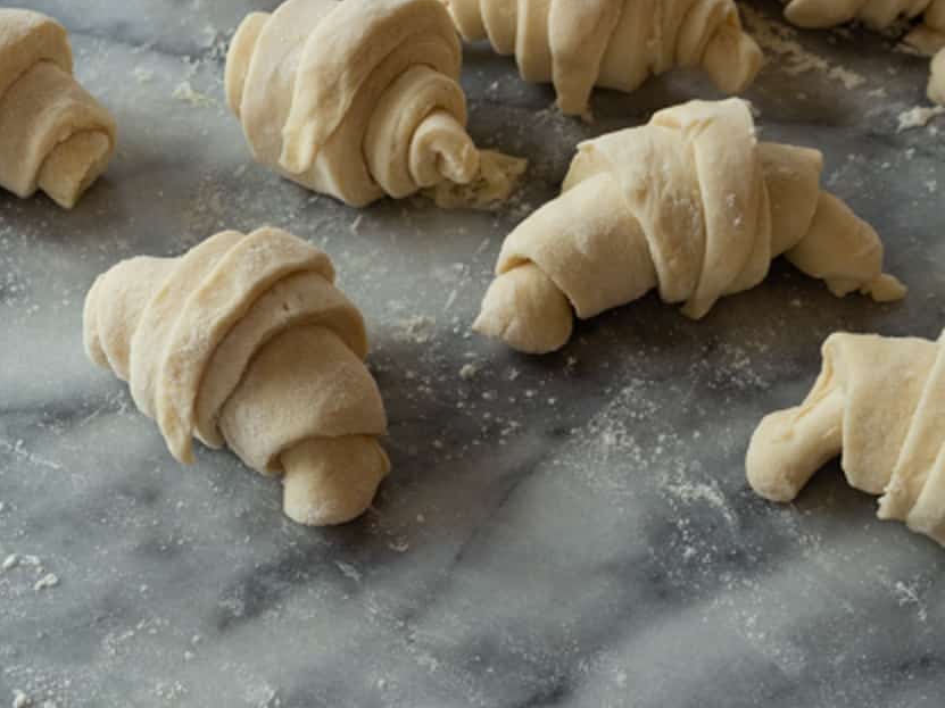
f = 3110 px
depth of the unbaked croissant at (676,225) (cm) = 89
